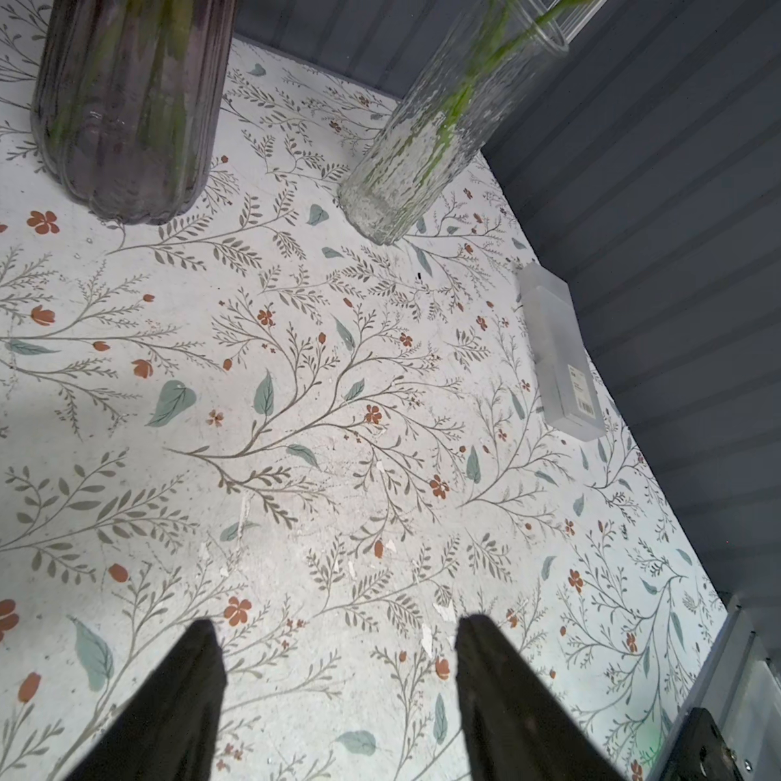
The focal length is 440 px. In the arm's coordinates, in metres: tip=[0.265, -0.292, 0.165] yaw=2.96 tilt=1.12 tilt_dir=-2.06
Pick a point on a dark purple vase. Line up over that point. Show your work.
Dark purple vase: pixel (134, 63)
Where the gripper would land: (169, 662)
Gap right in the picture ≈ -0.086 m
Gap up in the picture ≈ 0.238 m
Picture right, in the arm's axes = (cos(yaw), sin(yaw)) = (cos(2.96), sin(2.96)) = (-0.984, 0.181)
Picture up, in the arm's axes = (-sin(yaw), cos(yaw)) = (-0.181, -0.984)
Move = gap right * picture right + gap up * picture up = -0.086 * (-0.984, 0.181) + 0.238 * (-0.181, -0.984) = (0.042, -0.250) m
New position = tip + move = (0.265, -0.292) + (0.042, -0.250) = (0.307, -0.542) m
Distance to move = sqrt(0.042^2 + (-0.250)^2) = 0.254 m
Lined up to begin with (within 0.02 m)? 0.254 >= 0.02, so no
